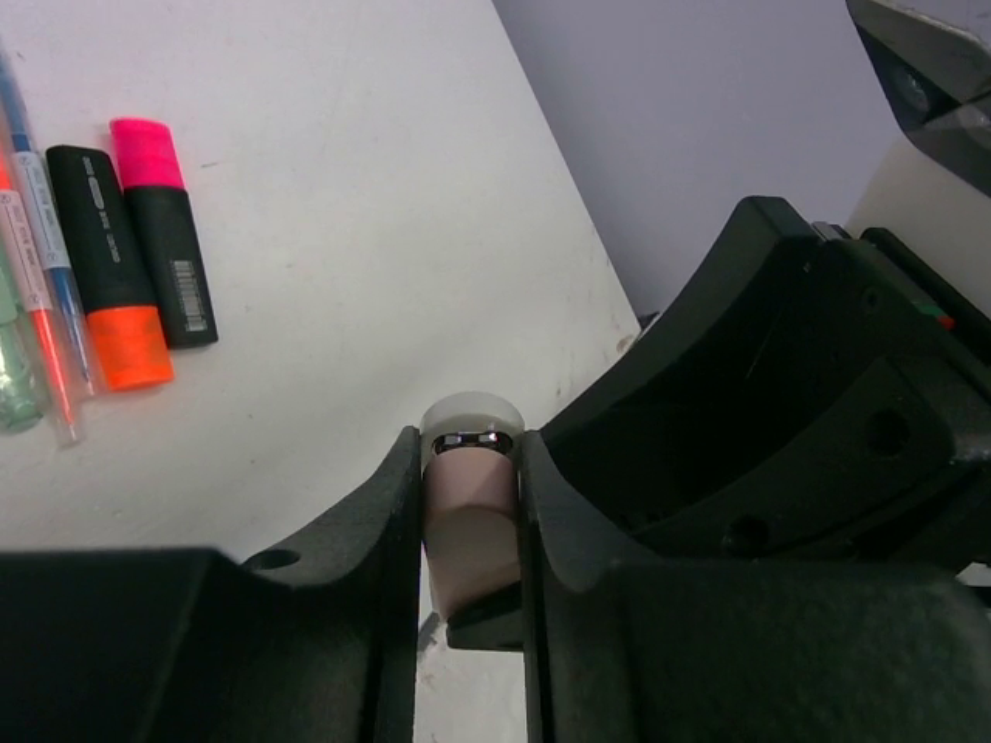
depth reading for the red cap at [143, 143]	27 cm
depth reading for the blue pen	24 cm
